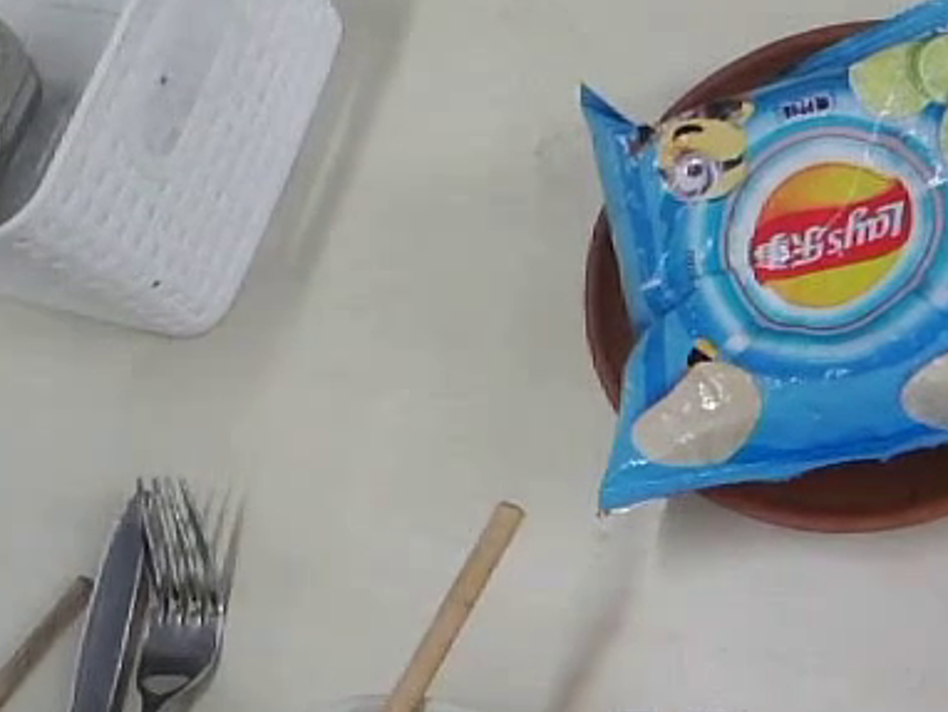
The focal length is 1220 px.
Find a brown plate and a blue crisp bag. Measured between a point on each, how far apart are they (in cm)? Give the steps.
Brown plate: pixel (914, 487), depth ≈ 31.4 cm
Blue crisp bag: pixel (837, 239), depth ≈ 31.1 cm
Offset in the image plane ≈ 6.6 cm
Depth offset = 31.4 − 31.1 = 0.3 cm
Straight-line distance = √(offset in the image plane² + depth offset²) = √(6.6² + 0.3²) = 6.6 cm
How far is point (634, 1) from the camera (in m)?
0.398
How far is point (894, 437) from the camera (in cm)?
29.6
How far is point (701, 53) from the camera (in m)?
0.386
